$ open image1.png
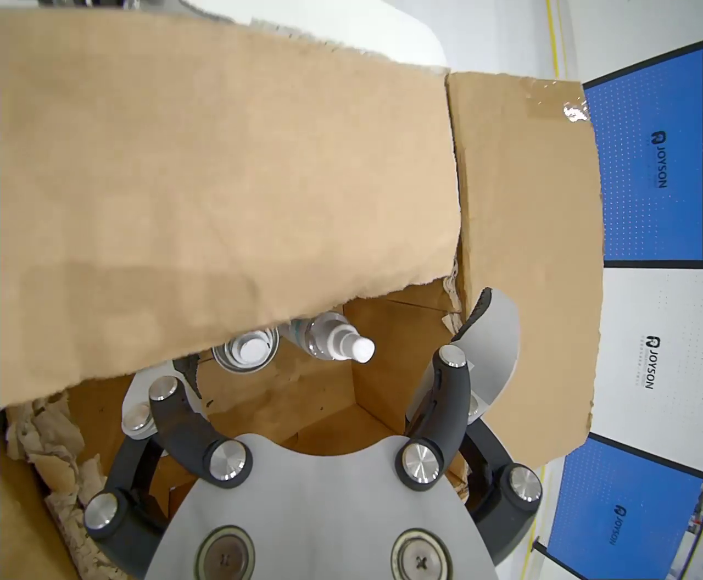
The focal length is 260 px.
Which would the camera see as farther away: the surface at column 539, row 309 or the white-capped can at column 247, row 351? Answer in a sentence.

It would be the surface at column 539, row 309.

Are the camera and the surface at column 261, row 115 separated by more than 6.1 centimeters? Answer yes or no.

yes

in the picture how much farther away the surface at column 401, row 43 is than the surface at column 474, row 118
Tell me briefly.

16.8 centimeters more distance.

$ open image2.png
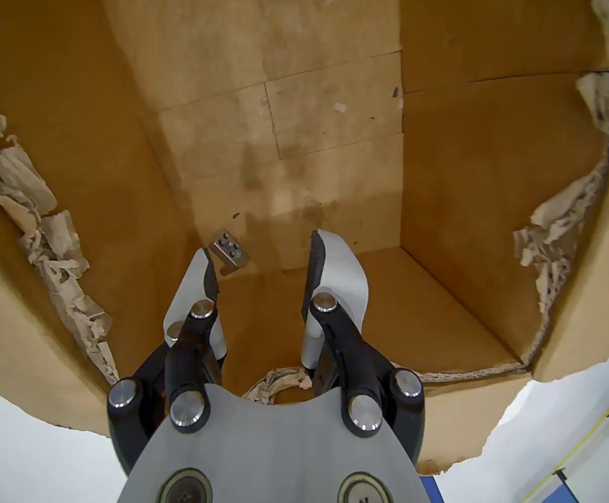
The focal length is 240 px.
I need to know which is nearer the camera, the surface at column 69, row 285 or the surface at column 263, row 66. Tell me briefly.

Should be the surface at column 69, row 285.

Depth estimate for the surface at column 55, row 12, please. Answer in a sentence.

The camera is 10.7 centimeters from the surface at column 55, row 12.

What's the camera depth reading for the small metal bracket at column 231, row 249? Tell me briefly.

About 24.8 centimeters from the camera.

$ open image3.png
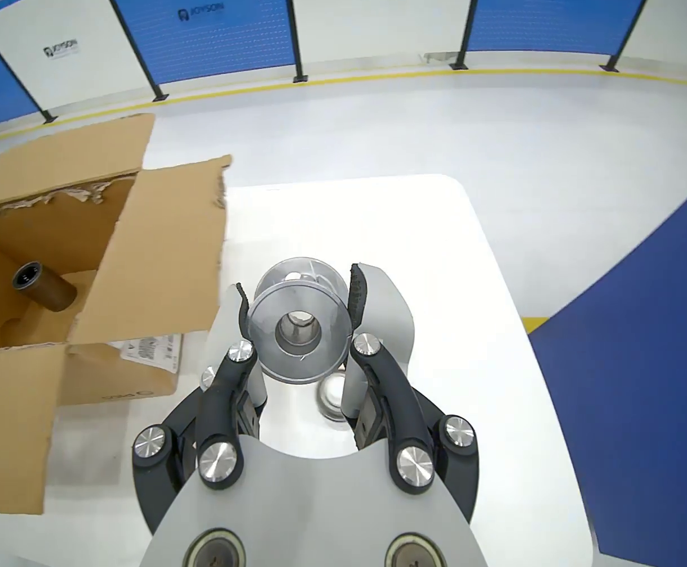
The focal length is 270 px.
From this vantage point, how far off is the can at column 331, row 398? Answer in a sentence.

I'd estimate 30.3 centimeters.

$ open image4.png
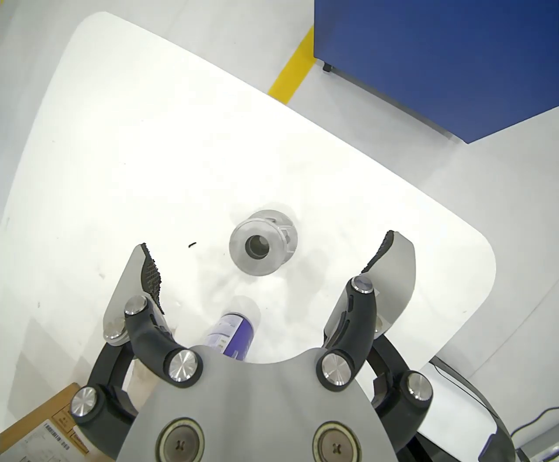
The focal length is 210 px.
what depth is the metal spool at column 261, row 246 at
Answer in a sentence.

That's 16.5 centimeters.

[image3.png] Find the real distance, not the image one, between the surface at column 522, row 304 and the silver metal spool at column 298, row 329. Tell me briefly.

Around 120.8 centimeters, point to point.

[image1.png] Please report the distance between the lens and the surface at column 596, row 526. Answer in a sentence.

Its depth is about 206.2 centimeters.

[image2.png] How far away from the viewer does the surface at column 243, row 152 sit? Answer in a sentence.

The camera is 21.0 centimeters from the surface at column 243, row 152.

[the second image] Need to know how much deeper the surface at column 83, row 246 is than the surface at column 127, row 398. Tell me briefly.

5.2 centimeters farther.

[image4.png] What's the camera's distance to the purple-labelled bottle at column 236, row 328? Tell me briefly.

Around 20.6 centimeters.

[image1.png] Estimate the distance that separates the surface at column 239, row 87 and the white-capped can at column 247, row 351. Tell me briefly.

Just about 13.2 centimeters.

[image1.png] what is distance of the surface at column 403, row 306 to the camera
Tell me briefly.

Approximately 23.6 centimeters.

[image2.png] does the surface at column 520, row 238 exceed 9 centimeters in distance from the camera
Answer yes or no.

yes

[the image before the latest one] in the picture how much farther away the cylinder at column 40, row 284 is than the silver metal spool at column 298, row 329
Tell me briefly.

About 23.8 centimeters further away.

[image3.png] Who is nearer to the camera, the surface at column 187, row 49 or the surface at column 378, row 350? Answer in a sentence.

The closer one is the surface at column 378, row 350.

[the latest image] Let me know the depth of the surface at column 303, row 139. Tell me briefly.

Depth: 20.4 centimeters.

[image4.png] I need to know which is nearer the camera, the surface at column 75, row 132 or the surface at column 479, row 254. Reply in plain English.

The surface at column 479, row 254, by the look of it.

